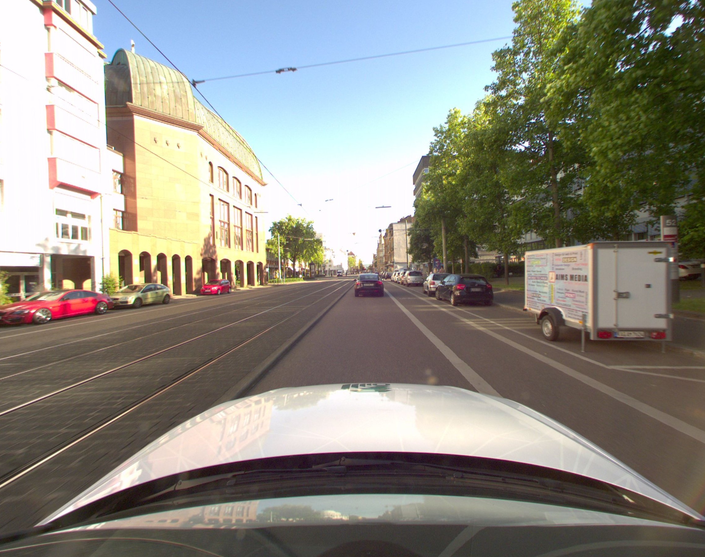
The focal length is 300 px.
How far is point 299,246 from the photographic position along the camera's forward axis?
7734 centimetres

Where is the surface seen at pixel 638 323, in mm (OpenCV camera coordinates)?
(5310, 826, 5401)

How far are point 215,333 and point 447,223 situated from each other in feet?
90.2

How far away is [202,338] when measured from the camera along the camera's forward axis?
766 centimetres

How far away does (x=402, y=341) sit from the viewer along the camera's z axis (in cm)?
671

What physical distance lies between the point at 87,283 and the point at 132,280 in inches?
172

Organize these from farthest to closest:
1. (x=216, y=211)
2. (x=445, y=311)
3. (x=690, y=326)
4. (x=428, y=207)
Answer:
(x=216, y=211)
(x=428, y=207)
(x=445, y=311)
(x=690, y=326)

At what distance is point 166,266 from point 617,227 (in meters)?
32.1

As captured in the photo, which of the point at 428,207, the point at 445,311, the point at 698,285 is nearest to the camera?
the point at 445,311

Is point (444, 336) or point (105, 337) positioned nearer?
point (444, 336)

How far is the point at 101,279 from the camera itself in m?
19.0

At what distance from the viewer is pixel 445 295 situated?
14.8 meters

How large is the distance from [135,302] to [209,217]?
631 inches

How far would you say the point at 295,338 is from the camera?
22.8 ft

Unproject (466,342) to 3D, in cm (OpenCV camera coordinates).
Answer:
(255, 140, 662)

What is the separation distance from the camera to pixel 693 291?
12.2 m

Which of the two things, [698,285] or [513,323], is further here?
[698,285]

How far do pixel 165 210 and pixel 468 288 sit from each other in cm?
2722

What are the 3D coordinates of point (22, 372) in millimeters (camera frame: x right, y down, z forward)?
(-5632, 1580, 5367)

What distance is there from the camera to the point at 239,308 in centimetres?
1470

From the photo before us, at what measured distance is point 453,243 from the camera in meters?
30.5

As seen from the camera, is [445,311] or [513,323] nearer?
[513,323]

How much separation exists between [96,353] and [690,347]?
11.5 meters
